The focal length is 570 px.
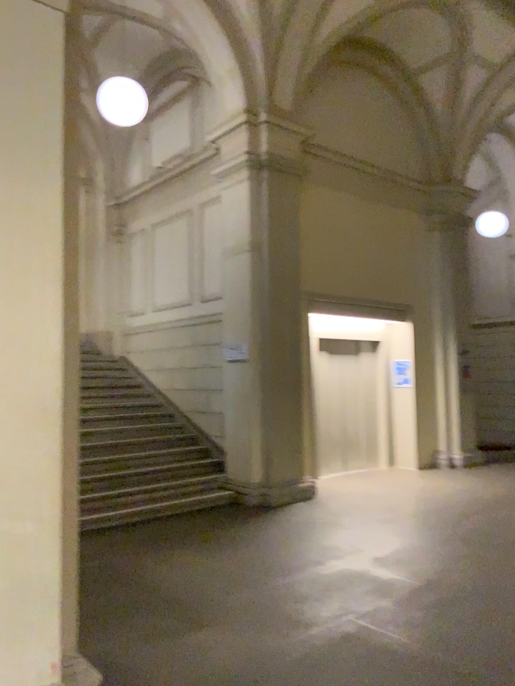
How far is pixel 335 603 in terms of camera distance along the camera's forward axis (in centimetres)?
376

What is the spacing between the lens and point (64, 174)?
244cm

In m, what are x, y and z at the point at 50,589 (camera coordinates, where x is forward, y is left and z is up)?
(2.32, 0.85, -1.01)

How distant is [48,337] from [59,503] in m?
0.68

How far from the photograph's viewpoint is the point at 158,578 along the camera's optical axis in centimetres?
419

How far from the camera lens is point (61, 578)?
235 centimetres

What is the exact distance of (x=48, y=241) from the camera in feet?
7.81

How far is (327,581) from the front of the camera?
13.5ft

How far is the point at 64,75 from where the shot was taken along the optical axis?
2490mm

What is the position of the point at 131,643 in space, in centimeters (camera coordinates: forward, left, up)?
(320, 72, -170)

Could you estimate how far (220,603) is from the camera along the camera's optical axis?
148 inches

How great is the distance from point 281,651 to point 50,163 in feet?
8.95

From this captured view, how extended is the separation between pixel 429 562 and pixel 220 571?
1.65 metres

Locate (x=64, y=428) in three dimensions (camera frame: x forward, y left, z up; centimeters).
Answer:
(237, 81, -37)

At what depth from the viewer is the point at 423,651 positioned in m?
3.10
